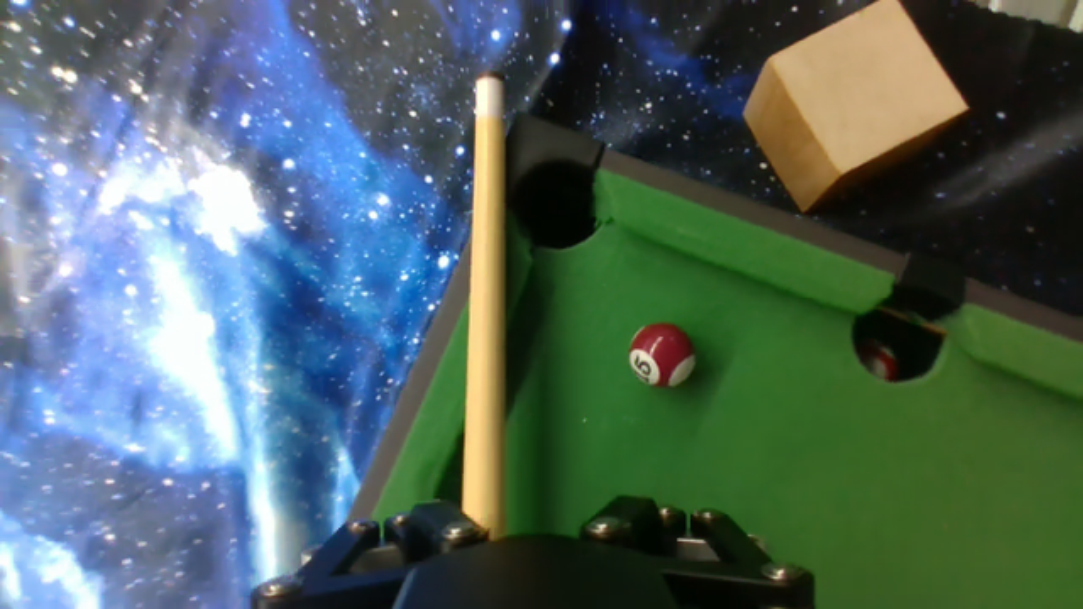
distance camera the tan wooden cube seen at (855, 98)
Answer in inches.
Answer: 12.3 in.
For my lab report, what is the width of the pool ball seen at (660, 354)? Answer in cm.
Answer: 2.5 cm.
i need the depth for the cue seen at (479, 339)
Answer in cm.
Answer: 27.4 cm.
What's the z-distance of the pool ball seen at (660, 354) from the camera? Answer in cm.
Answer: 29.4 cm.
